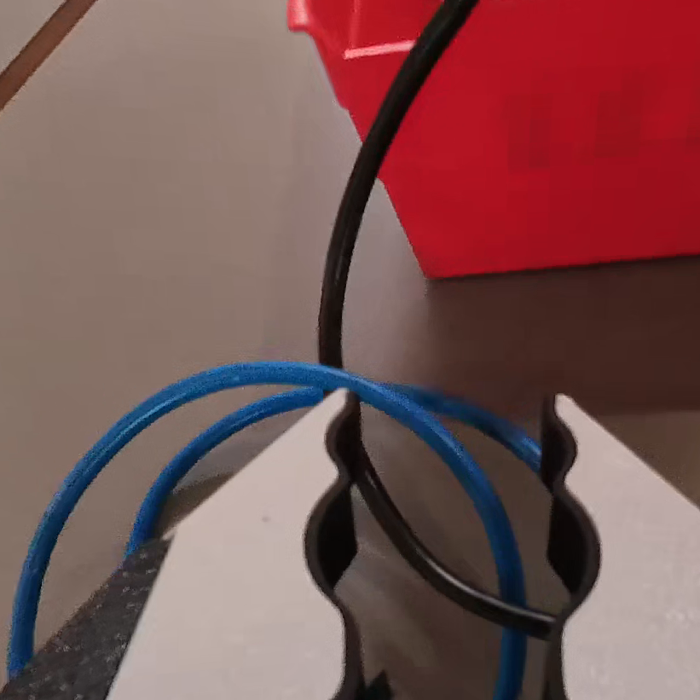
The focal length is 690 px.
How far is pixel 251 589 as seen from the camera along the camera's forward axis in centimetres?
8.3

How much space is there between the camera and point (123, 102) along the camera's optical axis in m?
0.37

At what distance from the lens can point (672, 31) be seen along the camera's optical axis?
16.0cm

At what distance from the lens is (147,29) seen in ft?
1.31

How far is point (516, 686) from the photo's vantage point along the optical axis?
0.15 m

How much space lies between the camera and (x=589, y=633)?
0.231ft

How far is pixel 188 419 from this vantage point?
0.25 m

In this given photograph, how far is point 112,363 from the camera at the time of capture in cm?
27.7

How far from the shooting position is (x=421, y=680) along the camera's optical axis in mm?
176

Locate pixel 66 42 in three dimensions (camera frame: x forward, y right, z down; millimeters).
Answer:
(411, -137, -148)
